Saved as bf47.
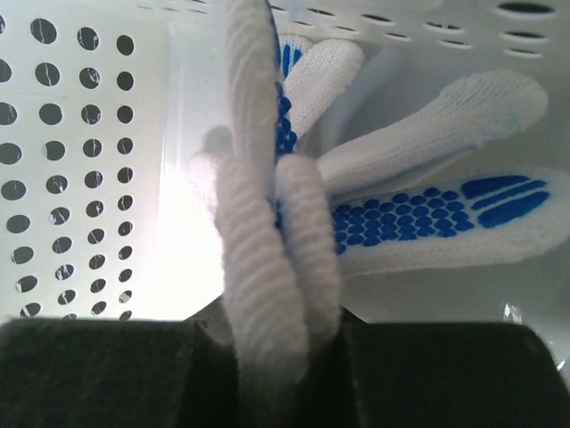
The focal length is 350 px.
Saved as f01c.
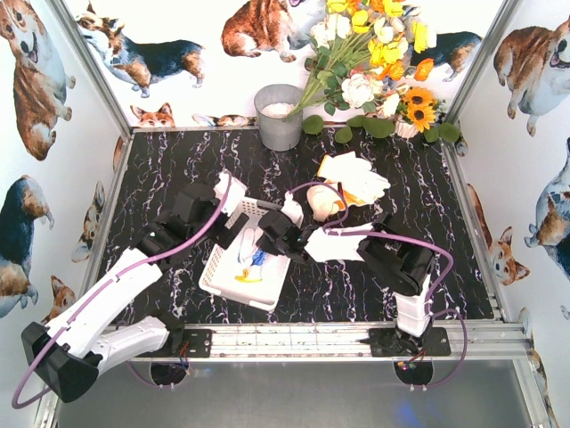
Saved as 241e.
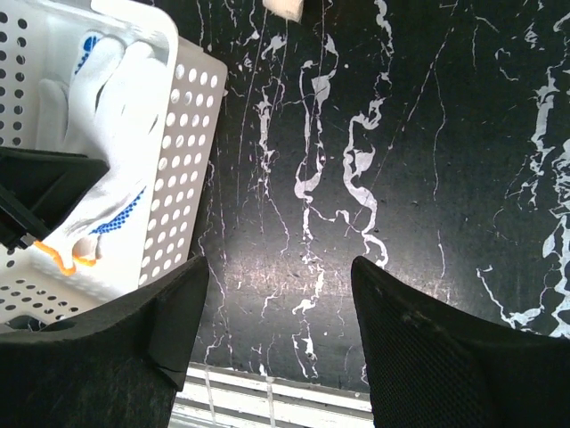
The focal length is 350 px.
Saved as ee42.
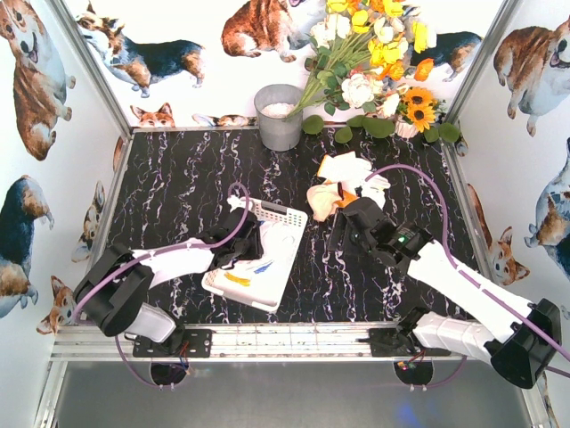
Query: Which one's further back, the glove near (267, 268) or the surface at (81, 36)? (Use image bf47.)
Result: the surface at (81, 36)
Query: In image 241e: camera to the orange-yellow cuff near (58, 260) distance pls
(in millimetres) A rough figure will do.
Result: 347 millimetres
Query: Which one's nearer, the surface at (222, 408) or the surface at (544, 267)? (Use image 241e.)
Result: the surface at (544, 267)
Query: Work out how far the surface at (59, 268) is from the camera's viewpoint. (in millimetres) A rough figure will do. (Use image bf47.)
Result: 162 millimetres
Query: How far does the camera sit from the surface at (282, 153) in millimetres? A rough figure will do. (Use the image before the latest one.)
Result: 278 millimetres
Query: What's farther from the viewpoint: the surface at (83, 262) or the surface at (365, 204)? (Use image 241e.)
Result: the surface at (83, 262)
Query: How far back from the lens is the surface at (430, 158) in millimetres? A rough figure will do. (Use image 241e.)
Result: 246 millimetres
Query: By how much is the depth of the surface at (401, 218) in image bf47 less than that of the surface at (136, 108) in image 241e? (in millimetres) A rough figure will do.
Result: 188 millimetres
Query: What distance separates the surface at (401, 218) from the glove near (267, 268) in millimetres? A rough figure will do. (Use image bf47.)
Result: 54 millimetres
